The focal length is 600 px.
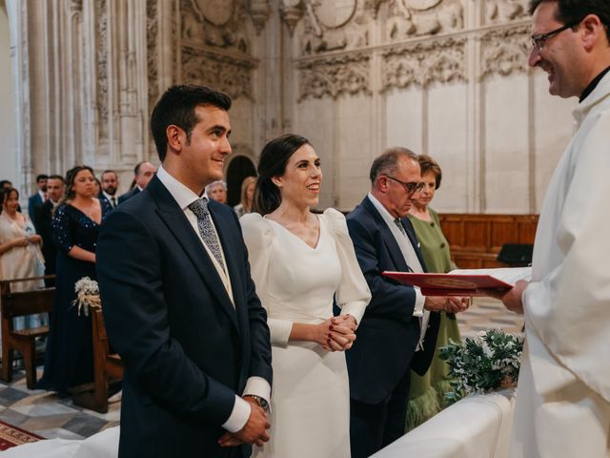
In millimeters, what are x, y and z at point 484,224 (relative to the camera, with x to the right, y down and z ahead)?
(3098, -74, 10422)

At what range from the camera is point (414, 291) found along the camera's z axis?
2.86 meters

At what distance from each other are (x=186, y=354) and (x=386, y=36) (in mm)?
11040

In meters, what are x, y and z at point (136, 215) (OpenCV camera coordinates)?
(-0.45, -0.04, 1.62)

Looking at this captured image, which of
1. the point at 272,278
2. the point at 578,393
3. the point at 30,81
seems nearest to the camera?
the point at 578,393

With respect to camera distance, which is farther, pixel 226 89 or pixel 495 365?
pixel 226 89

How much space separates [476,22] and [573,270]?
10.3 metres

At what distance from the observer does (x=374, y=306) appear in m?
2.81

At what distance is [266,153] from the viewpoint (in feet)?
8.09

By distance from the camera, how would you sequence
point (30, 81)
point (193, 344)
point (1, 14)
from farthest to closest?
1. point (1, 14)
2. point (30, 81)
3. point (193, 344)

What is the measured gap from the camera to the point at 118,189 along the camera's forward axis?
32.2 ft

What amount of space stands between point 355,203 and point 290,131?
2.32 meters

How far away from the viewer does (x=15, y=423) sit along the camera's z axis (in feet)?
13.9

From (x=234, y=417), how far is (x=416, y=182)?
67.8 inches

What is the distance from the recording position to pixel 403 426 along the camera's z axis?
305 centimetres

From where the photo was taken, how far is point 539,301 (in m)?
1.38

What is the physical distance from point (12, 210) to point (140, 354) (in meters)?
5.69

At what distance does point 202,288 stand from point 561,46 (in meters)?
1.11

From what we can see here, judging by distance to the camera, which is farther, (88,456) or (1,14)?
(1,14)

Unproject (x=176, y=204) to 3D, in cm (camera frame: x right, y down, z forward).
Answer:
(-37, -7, 174)

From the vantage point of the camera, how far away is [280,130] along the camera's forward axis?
1309 cm

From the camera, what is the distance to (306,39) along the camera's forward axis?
12.7 meters
